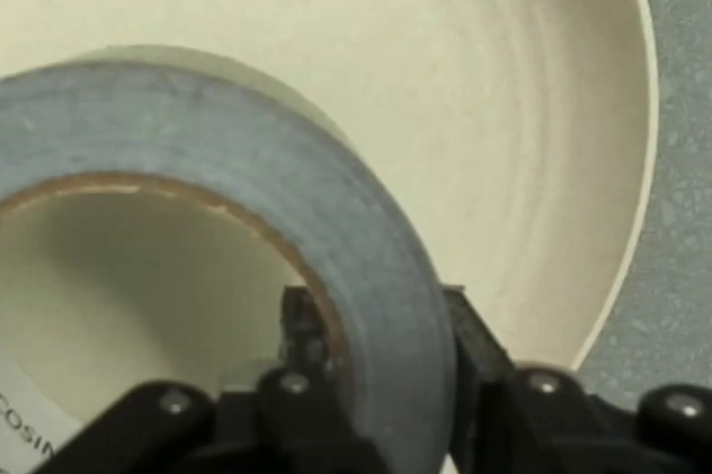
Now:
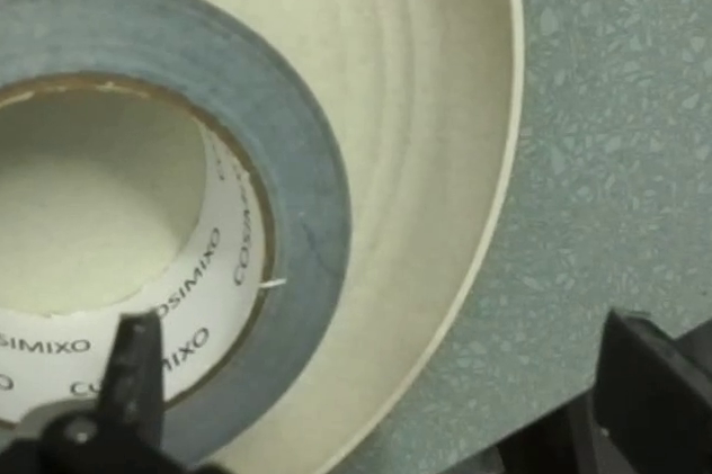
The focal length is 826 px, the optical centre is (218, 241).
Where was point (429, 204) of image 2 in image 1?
[559, 256]
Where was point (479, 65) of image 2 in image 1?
[612, 136]
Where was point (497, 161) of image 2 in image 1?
[627, 221]
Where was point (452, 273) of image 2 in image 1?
[580, 319]
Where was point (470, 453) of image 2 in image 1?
out of view
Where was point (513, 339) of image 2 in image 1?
[619, 376]
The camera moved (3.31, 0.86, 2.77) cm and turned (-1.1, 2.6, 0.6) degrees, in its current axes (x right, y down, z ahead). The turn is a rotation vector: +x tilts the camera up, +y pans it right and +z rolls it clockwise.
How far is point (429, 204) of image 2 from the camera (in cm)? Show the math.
Match in image 1: (559, 256)
Lens distortion: small
With the camera's turn undone = (559, 256) rotated by (1.1, -2.6, -0.6) degrees = (516, 237)
Disparity in x = 516 − 429 = 87 px
Pixels from centre = 516 − 218 = 298 px
Depth = (focal length × move right − pixels from centre × move ahead) / disparity = (826 × 3.31 − 298 × 2.77) / 87 = (2734.06 − 825.46) / 87 = 1908.6 / 87 = 21.9 cm
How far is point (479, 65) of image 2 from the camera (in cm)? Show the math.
Match in image 1: (612, 136)
Lens distortion: small
With the camera's turn undone = (612, 136) rotated by (1.1, -2.6, -0.6) degrees = (567, 118)
Disparity in x = 567 − 479 = 88 px
Pixels from centre = 567 − 218 = 349 px
Depth = (focal length × move right − pixels from centre × move ahead) / disparity = (826 × 3.31 − 349 × 2.77) / 88 = (2734.06 − 966.73) / 88 = 1767.33 / 88 = 20.1 cm
